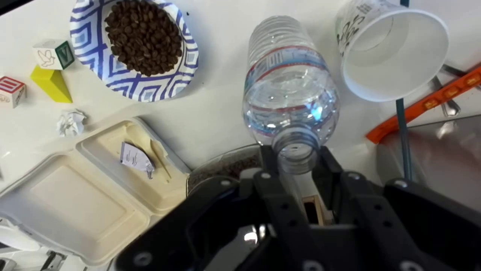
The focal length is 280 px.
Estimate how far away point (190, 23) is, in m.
0.350
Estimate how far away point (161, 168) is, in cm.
51.7
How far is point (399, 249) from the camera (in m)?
0.075
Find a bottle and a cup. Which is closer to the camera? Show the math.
Bottle: at (291, 100), depth ≈ 17.1 cm
Cup: at (393, 37), depth ≈ 31.5 cm
Depths: 17.1 < 31.5
Closer to the camera: bottle
